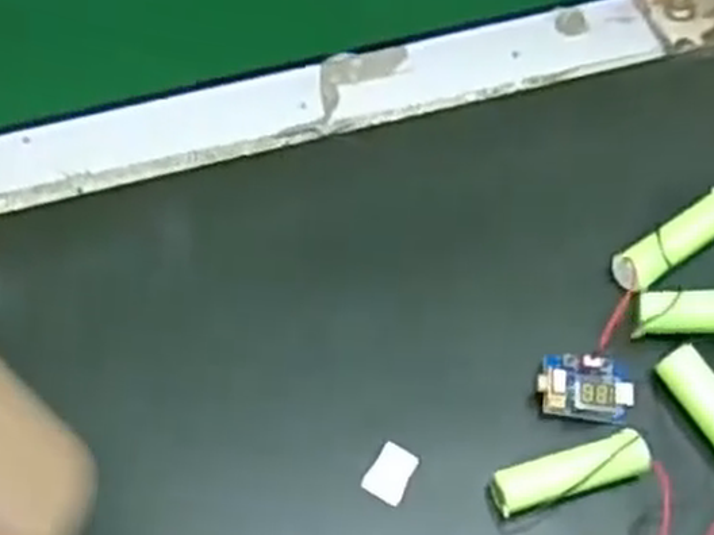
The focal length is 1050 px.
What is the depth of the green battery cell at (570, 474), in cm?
33.7
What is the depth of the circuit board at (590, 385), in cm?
35.2
